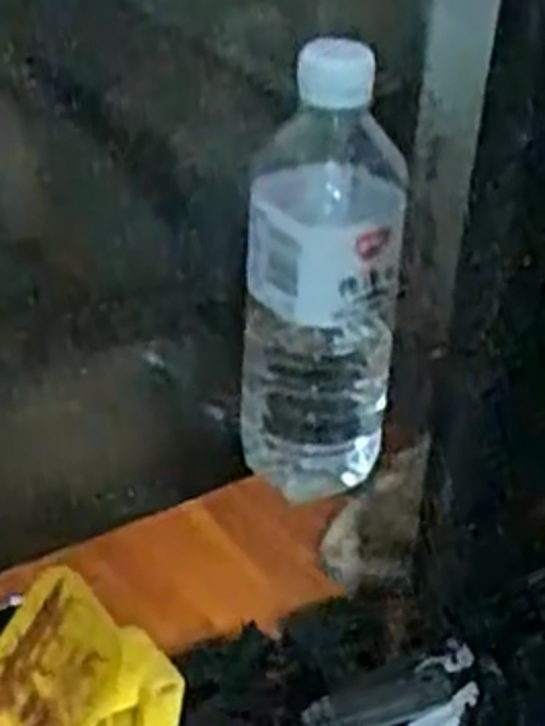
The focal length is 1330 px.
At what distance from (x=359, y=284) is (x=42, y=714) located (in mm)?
261

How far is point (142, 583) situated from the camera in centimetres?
59.8

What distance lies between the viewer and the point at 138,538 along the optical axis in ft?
2.104

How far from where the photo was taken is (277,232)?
1.952ft

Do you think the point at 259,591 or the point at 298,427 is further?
the point at 298,427

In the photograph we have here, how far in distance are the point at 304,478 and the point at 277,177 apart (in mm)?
153

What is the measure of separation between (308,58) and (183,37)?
65mm

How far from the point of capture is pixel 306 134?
1.973 feet

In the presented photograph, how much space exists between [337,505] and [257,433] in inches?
2.25

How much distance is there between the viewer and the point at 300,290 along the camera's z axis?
0.607 m

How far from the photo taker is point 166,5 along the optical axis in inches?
19.61

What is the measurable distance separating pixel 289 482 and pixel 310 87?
0.679 ft

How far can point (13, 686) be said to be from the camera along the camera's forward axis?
432 mm

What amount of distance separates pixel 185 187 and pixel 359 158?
96 millimetres

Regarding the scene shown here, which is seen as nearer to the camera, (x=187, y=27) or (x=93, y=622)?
(x=93, y=622)

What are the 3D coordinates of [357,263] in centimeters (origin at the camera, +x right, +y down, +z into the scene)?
(3.8, -4.3, 59.6)

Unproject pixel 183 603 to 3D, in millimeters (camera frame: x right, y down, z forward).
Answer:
(-40, 107, 583)

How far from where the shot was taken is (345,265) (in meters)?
0.598

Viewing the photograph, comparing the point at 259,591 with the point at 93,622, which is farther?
the point at 259,591

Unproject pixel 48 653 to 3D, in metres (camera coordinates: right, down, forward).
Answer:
(-0.073, 0.094, 0.426)

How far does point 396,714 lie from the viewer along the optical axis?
426 mm

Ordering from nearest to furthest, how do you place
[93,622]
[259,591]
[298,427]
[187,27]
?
[93,622], [187,27], [259,591], [298,427]

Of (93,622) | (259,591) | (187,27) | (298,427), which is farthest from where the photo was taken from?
(298,427)
